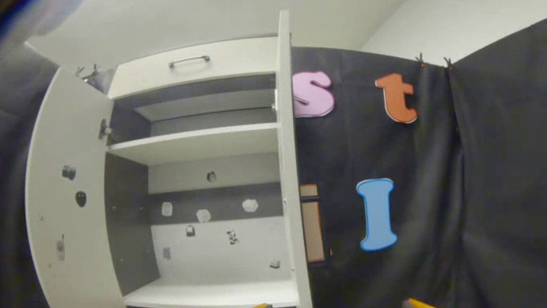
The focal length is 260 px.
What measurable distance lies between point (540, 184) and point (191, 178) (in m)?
1.244

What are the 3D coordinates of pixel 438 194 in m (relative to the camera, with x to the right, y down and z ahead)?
(0.675, 0.168, 0.873)

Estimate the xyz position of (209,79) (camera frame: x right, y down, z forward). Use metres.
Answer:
(-0.176, -0.226, 0.637)

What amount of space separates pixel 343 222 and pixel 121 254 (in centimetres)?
76.6

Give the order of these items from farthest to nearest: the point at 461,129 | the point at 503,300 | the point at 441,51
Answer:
the point at 441,51 > the point at 461,129 > the point at 503,300

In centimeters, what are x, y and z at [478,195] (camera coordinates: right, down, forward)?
(86.0, 16.5, 80.3)

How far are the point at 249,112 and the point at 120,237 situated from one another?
0.612 meters

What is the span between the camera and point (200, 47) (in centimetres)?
66.6

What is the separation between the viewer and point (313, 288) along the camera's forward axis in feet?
2.686

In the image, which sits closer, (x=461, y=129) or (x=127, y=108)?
(x=127, y=108)

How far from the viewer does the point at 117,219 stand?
0.589 metres

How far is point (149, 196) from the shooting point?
2.668ft

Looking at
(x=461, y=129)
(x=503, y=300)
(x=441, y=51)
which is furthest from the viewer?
(x=441, y=51)

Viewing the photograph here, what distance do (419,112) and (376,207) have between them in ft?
1.778

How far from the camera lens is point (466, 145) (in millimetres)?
917

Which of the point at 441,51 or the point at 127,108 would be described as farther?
the point at 441,51

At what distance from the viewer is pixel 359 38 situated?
2563 millimetres

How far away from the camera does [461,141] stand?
37.32 inches

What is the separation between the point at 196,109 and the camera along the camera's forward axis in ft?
2.726

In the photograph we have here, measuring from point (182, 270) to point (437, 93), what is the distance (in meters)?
1.392

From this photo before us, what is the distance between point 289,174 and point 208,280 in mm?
664

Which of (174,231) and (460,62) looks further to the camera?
(460,62)

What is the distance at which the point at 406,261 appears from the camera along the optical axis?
0.827 metres
